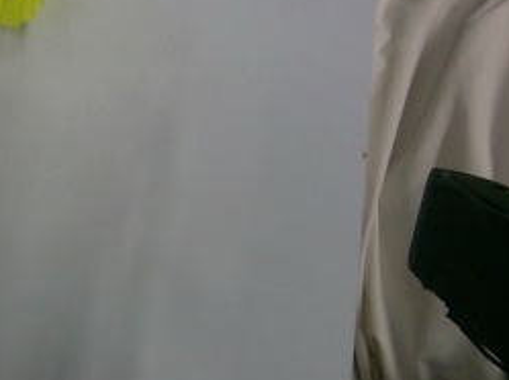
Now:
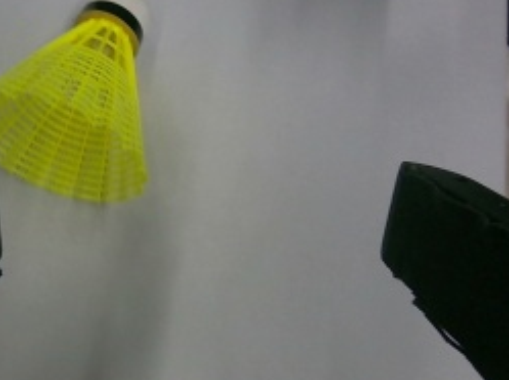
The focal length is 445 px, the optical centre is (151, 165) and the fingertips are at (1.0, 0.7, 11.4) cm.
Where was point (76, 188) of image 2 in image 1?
[0, 16]
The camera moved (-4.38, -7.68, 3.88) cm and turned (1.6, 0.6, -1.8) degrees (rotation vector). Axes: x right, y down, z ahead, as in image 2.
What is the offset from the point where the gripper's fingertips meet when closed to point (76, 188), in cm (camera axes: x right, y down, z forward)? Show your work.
Match in image 1: (0, 16)
Lens distortion: small
With the camera's turn undone = (0, 16) rotated by (-1.6, -0.6, 1.8) degrees = (1, 24)
Parallax in y = 24 − 188 = -164 px
Pixels from centre = 24 − 165 = -141 px
Depth = (focal length × move down − pixels from centre × move ahead) / parallax = (445 × (-7.68) − (-141) × 3.88) / (-164) = (-3417.6 − (-547.08)) / (-164) = -2870.52 / (-164) = 17.5 cm
Right of the camera = (x − centre x) × depth / focal length = (76 − 151) × 17.5 / 445 = -2.9 cm
Down from the camera = (y − centre y) × depth / focal length = (188 − 165) × 17.5 / 445 = 0.9 cm
Offset = (right, down, depth) − fingertips = (-2.9, 0.9, 17.5) − (1.0, 0.7, 11.4) = (-3.9, 0.2, 6.1) cm
Between the fingers? no
